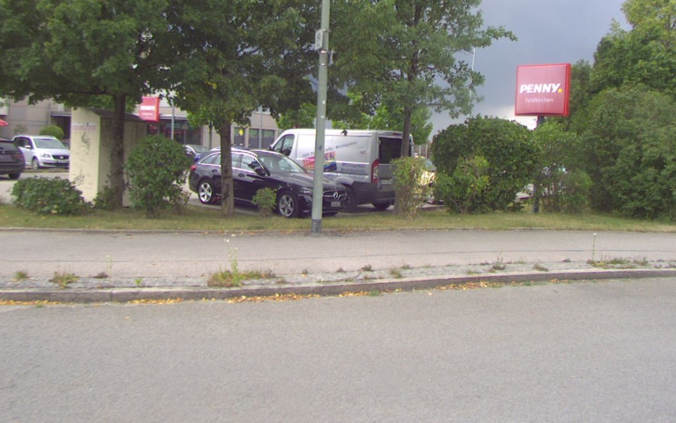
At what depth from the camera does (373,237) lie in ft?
28.1

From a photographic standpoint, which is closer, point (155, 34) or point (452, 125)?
point (155, 34)

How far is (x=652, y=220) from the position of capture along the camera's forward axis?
1219cm

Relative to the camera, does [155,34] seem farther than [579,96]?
No

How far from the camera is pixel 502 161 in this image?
13.1m

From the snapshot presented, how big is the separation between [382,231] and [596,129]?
7.30 meters

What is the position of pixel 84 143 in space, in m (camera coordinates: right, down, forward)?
(-5.43, -1.38, 11.47)

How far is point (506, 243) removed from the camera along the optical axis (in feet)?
28.8

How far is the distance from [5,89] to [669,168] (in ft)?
42.5

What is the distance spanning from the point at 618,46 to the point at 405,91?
36.7ft

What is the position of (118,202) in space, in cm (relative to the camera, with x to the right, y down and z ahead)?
(-441, -18, 1088)

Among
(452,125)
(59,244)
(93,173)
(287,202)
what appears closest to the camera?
(59,244)

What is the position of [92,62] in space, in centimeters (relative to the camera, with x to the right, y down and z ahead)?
(-366, -213, 789)

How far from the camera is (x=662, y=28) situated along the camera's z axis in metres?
20.0

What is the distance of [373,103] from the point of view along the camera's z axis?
12488 mm

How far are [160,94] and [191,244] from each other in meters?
3.40

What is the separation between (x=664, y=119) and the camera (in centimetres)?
1379

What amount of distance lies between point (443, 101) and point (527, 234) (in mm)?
3783

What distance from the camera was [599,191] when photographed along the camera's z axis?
557 inches

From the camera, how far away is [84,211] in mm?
9348

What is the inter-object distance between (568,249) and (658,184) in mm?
5133

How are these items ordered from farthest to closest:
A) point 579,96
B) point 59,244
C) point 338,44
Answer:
point 579,96
point 338,44
point 59,244

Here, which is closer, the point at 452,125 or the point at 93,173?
the point at 93,173
